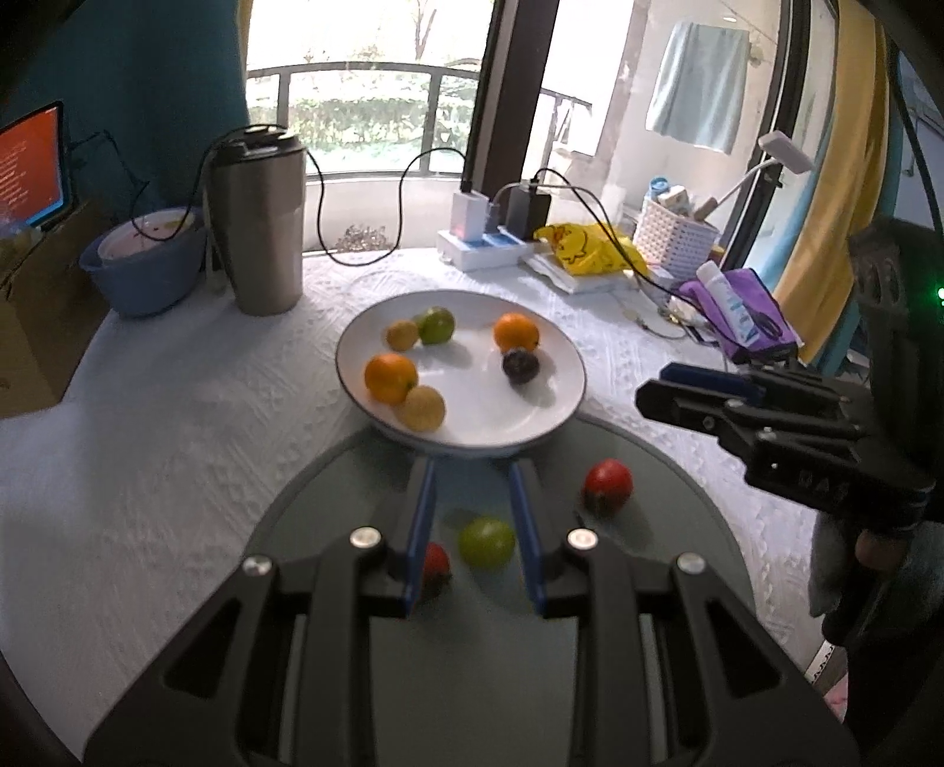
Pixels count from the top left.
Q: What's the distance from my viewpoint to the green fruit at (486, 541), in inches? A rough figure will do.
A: approximately 6 inches
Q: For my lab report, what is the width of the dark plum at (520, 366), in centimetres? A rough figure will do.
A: approximately 3 centimetres
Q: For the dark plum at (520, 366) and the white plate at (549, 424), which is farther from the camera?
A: the dark plum
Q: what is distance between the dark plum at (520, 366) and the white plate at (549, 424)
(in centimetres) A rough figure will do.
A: approximately 5 centimetres
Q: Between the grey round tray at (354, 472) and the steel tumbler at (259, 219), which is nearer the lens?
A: the grey round tray
